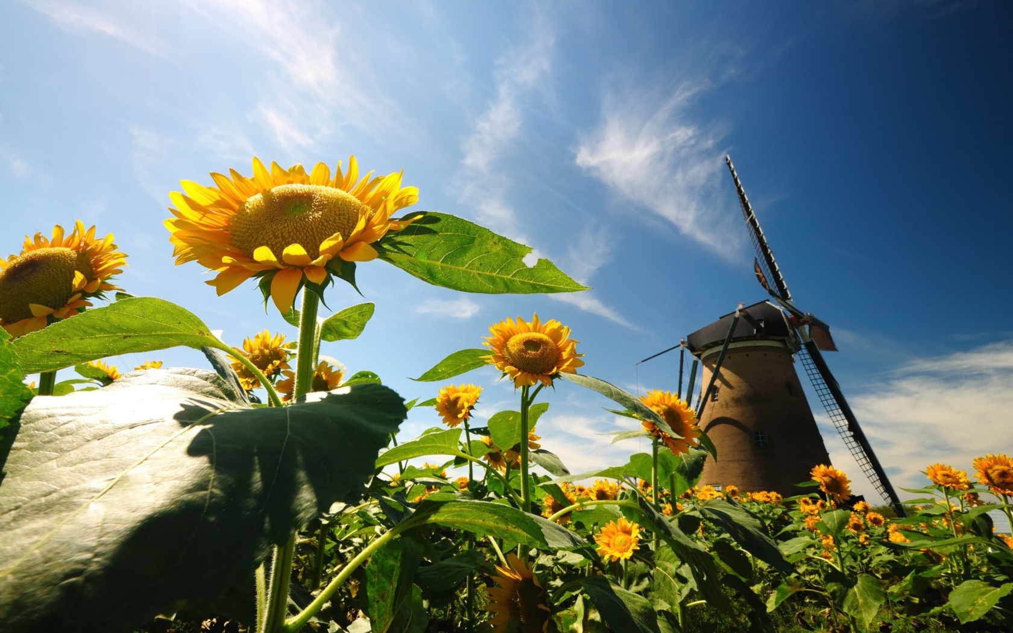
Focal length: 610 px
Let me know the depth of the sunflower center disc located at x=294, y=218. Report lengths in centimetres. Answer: 56.7 centimetres
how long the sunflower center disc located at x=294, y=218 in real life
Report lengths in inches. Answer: 5.3 inches
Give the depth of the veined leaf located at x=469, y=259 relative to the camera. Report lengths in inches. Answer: 21.5 inches
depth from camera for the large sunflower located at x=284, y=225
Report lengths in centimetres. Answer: 56.1 centimetres
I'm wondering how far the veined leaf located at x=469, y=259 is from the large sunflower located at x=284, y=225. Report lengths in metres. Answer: 0.174 metres
